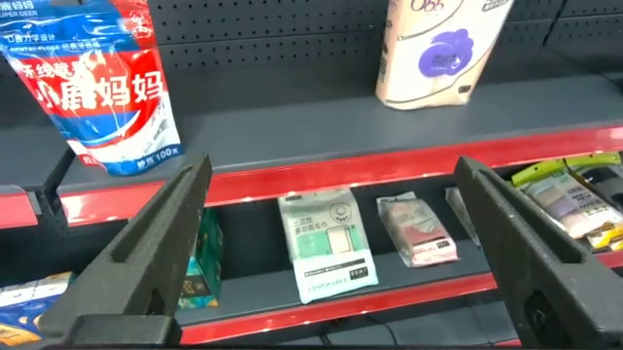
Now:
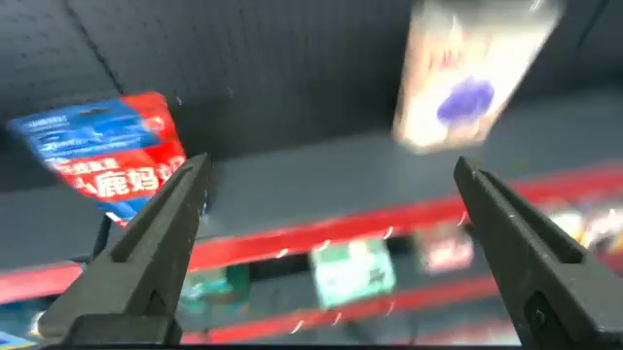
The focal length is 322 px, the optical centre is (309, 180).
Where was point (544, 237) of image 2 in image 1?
on the gripper
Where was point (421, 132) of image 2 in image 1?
[404, 84]
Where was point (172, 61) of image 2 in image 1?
[159, 21]
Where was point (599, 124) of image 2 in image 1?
[569, 100]
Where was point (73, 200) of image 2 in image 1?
[29, 139]
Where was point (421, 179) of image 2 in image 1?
[404, 131]
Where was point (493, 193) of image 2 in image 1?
on the gripper
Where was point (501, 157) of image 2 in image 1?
[481, 118]
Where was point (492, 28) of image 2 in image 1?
out of view
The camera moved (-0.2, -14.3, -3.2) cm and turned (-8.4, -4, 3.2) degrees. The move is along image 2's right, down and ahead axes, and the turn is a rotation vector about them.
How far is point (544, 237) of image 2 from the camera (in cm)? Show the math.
In image 1: it moves with the camera, so can't triangulate
Depth: about 8.6 cm
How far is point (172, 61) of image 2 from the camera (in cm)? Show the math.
In image 1: (159, 21)
Lens distortion: small
With the camera's turn undone = (159, 21) rotated by (8.4, 4, -3.2) degrees = (164, -27)
Disparity in y = -27 - 61 = -88 px
Pixels from centre = -27 - 180 = -207 px
Depth = (focal length * move down - pixels from centre * move ahead) / disparity = (322 * (-14.3) - (-207) * (-3.2)) / (-88) = (-4604.6 - 662.4) / (-88) = -5267 / (-88) = 59.9 cm
